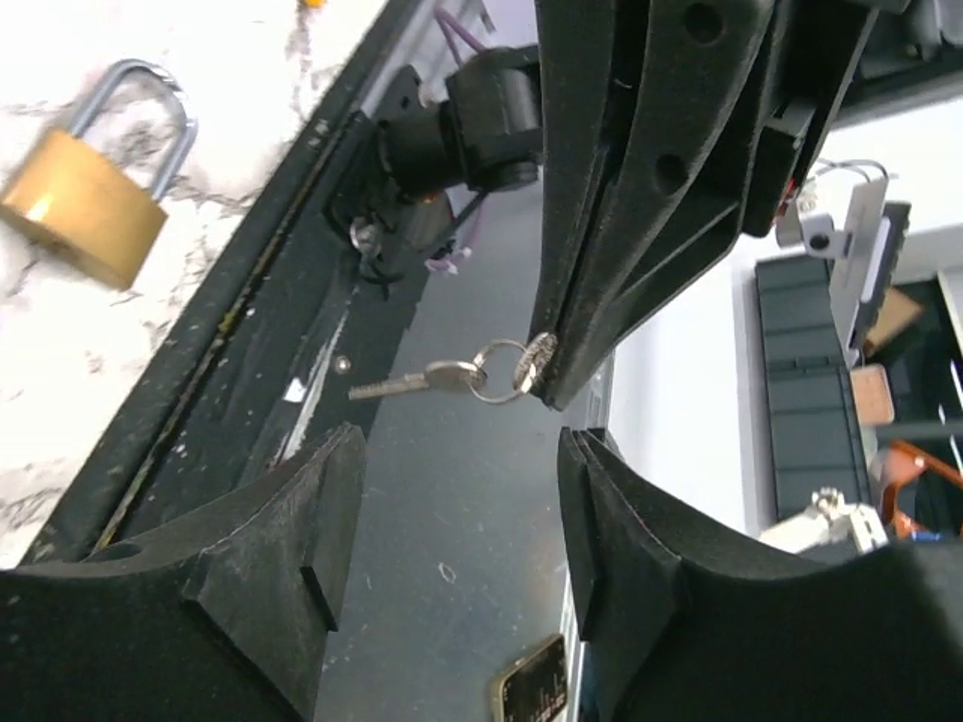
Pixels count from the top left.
Query: where's the thin key relative to the fingertips? xyz in centimetres, axes x right, y down, z forward
Result: (0.0, -1.6, 1.9)
Query: What are the coordinates, in centimetres, of the brass padlock in a camera-centered frame with axes x right, y down, z forward?
Result: (-17.3, -7.0, 24.1)
